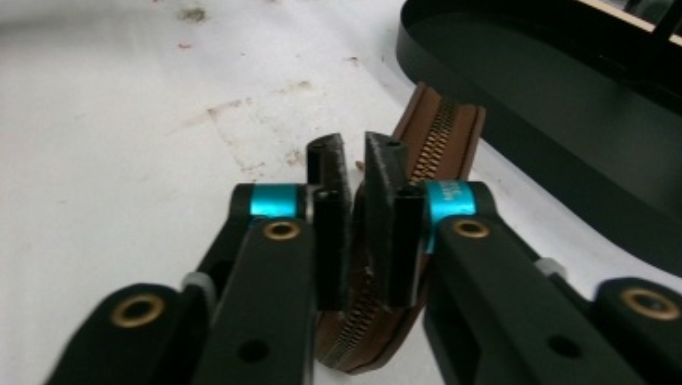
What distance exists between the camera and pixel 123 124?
0.824 feet

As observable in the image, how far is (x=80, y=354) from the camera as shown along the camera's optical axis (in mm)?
49

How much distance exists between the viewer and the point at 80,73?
0.287m

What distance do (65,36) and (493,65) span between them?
1.143 feet

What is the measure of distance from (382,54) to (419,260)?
10.32 inches

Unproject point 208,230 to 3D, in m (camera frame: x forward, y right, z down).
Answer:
(0.201, -0.067, 0.019)

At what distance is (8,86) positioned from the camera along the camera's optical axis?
0.274 m

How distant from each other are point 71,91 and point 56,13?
0.135 m

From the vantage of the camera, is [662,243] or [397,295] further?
[662,243]

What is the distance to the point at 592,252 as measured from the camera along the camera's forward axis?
20.5 cm

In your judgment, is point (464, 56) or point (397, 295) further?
point (464, 56)

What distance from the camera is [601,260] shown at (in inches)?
7.95

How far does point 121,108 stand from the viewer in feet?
0.860

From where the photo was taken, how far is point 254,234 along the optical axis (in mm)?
73

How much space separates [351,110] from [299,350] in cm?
23.3

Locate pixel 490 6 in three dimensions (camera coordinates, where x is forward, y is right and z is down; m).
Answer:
(0.358, 0.130, -0.164)

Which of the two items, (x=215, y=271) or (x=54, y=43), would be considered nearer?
(x=215, y=271)
